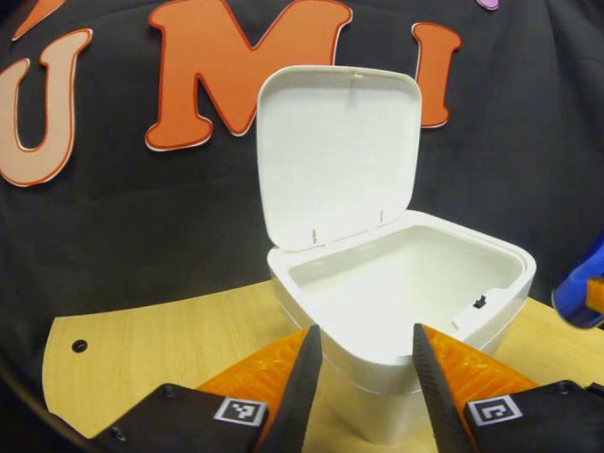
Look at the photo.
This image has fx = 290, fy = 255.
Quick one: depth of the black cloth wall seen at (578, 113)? Roughly 36.6 centimeters.
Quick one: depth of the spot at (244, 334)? Roughly 53.6 centimeters.
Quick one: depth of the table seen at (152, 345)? Roughly 50.1 centimeters.
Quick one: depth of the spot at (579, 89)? Roughly 34.1 centimeters.
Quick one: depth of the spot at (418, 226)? Roughly 34.3 centimeters.
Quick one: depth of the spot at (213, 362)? Roughly 47.6 centimeters.
